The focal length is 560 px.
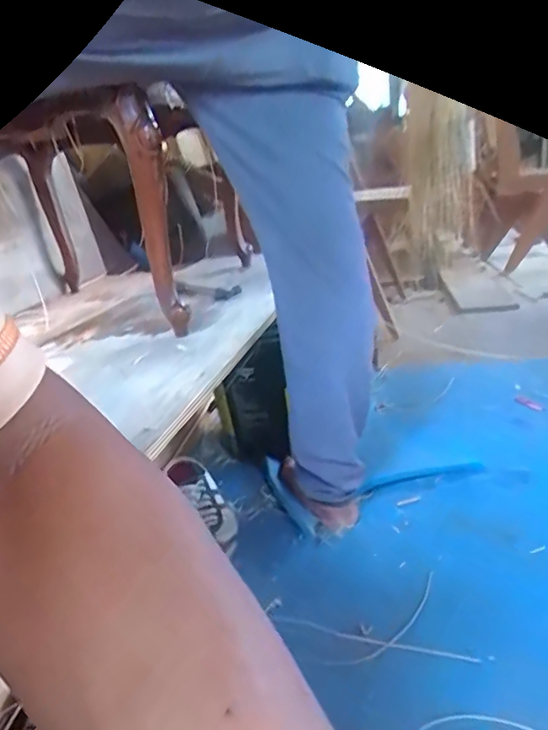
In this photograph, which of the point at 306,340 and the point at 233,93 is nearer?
the point at 233,93

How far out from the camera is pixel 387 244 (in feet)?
6.655

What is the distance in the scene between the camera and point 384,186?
1.741m

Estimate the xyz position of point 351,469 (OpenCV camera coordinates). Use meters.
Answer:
(0.121, 0.164, 0.878)

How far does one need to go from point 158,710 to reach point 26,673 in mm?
51

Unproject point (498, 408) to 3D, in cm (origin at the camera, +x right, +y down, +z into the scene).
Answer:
(52.4, 10.1, 130.8)

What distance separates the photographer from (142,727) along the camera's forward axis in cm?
14.0

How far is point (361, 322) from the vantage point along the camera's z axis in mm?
778

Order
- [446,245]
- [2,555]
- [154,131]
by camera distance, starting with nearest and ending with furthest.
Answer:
[2,555], [154,131], [446,245]

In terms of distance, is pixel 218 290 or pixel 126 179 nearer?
pixel 218 290

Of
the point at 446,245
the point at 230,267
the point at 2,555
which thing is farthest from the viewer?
the point at 446,245

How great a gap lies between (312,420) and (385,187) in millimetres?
1105

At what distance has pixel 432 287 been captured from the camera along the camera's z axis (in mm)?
1971

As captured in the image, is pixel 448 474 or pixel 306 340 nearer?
pixel 306 340

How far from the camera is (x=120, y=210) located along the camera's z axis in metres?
1.663

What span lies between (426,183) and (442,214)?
4.52 inches

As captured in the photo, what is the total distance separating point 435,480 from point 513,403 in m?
0.414

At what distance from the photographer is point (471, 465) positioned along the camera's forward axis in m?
1.043

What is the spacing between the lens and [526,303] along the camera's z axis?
192.1cm

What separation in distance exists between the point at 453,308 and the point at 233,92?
1.415 meters

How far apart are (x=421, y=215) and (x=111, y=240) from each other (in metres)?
0.996

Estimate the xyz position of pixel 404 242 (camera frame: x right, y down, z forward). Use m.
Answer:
(0.472, -0.445, 2.035)

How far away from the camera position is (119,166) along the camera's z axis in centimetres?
160.5
